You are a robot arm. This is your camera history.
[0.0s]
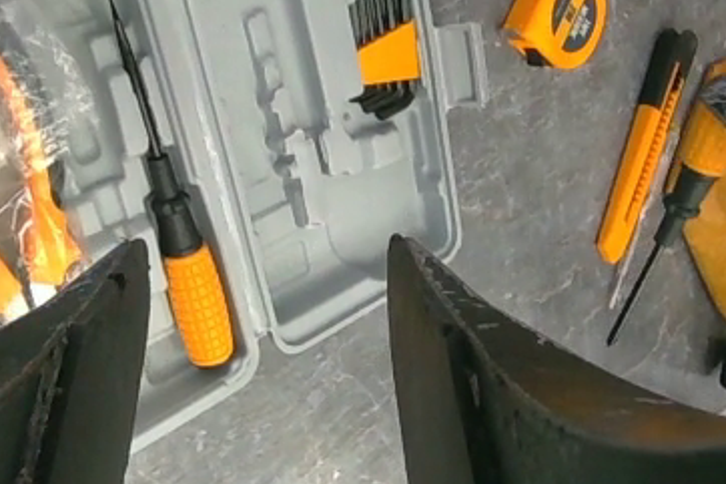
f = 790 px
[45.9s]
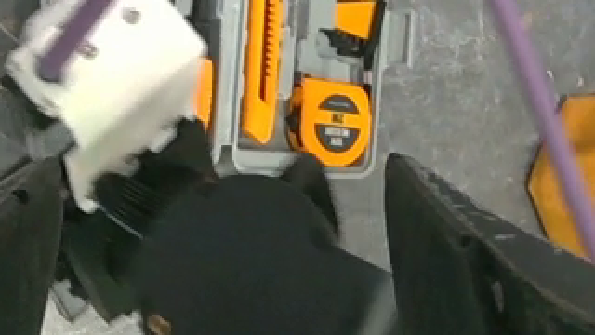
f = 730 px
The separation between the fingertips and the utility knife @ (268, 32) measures 13.0 inches.
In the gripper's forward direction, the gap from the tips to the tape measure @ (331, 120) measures 8.7 inches.
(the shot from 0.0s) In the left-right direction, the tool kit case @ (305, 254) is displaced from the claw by 0.6 inches right.
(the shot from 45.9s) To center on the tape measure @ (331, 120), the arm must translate right.
